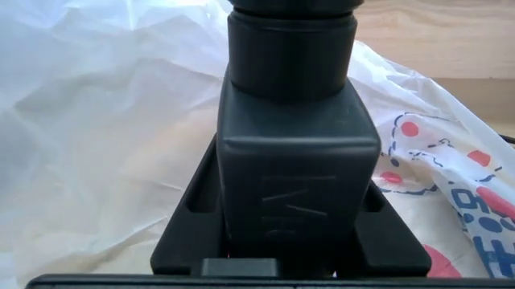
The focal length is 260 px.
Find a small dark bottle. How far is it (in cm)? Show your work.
Position in the image: (299, 143)
Opposite edges: (218, 128), (375, 128)
Size in pixels = 375 - 218 = 157 px
Physical size ~ 3.5 cm
Distance = focal length * physical size / size in pixels = 260 * 3.5 / 157 = 5.8 cm
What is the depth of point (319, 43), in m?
0.06
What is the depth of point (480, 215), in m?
0.13
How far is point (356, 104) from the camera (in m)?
0.07
